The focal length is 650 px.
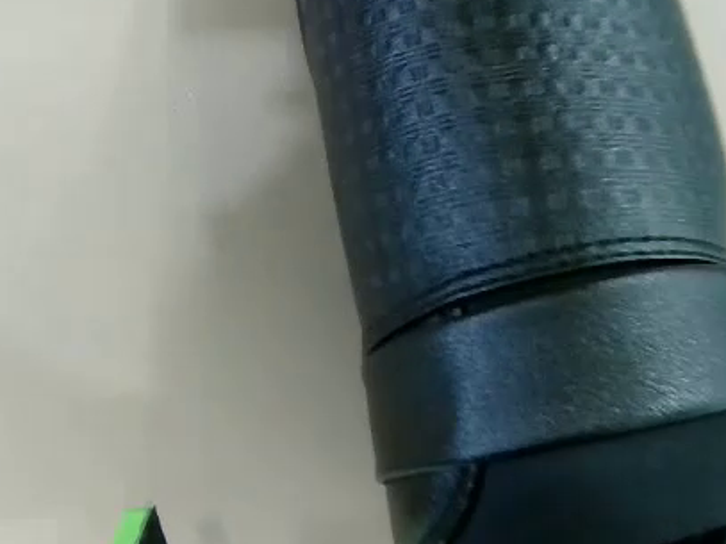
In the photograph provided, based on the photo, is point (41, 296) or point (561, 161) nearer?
point (561, 161)

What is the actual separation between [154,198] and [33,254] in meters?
0.04

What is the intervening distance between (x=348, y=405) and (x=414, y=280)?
86 millimetres

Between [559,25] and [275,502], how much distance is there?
0.506 feet

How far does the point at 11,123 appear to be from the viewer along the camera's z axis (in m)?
0.14

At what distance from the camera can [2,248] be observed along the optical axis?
0.15m

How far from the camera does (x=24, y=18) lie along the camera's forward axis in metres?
0.13

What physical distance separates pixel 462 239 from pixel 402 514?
4.6 cm

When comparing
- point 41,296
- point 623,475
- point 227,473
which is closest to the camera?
point 623,475

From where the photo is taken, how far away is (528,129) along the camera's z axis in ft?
0.31

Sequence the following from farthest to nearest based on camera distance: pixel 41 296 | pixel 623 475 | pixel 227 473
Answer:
pixel 227 473
pixel 41 296
pixel 623 475

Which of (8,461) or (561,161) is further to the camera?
(8,461)

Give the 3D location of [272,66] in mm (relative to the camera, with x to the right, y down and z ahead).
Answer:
(-21, -48, 146)

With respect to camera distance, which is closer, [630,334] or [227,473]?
[630,334]

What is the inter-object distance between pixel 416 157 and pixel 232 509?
0.13m

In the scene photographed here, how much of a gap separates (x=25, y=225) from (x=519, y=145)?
121 mm

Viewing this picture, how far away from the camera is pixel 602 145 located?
93mm

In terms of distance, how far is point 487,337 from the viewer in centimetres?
9.2

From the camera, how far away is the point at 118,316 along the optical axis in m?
0.16

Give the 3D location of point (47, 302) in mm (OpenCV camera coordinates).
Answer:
(-83, 7, 156)

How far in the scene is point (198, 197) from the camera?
0.15m

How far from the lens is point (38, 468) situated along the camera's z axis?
173 mm

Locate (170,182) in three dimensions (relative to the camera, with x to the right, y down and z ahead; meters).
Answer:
(-0.046, -0.022, 0.152)
